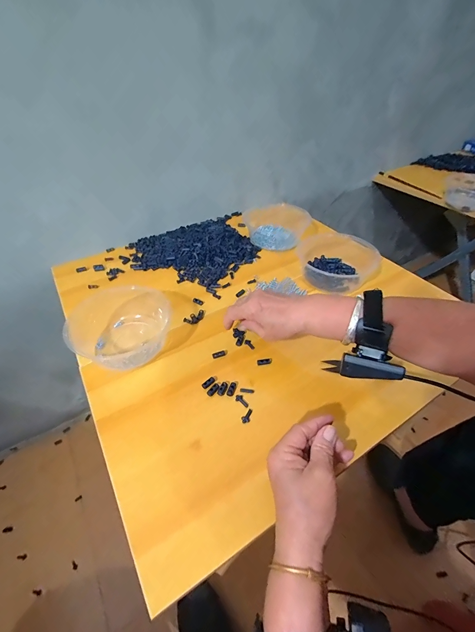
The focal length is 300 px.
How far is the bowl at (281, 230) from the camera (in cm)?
66.4
